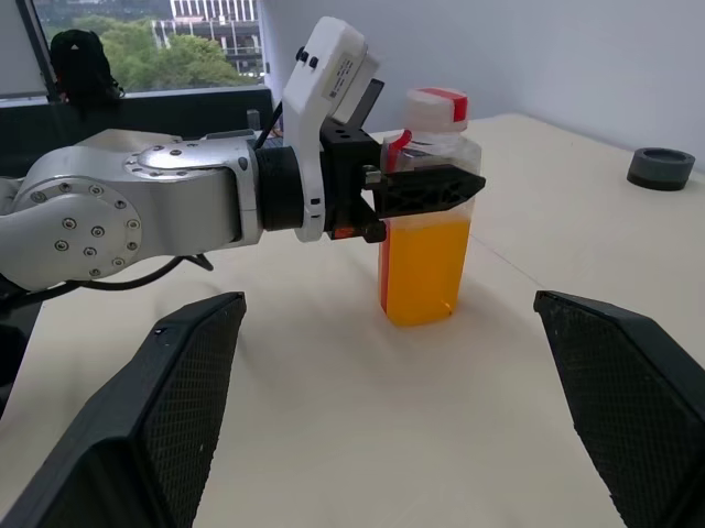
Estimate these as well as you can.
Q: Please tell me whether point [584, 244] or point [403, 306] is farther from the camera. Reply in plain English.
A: Depth comparison of point [584, 244] and point [403, 306]: the farther is point [584, 244].
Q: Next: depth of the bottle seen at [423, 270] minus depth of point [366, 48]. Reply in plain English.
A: Subtracting the depth of point [366, 48] from that of the bottle seen at [423, 270] gives 0.086m.
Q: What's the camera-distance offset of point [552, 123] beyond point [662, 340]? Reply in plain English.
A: The offset in depth of point [552, 123] relative to point [662, 340] is 0.715m.
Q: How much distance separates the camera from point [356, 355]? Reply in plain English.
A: In this image, the depth of point [356, 355] is roughly 0.290m.
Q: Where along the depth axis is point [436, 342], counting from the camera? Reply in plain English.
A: The image puts point [436, 342] at a depth of 0.299m.
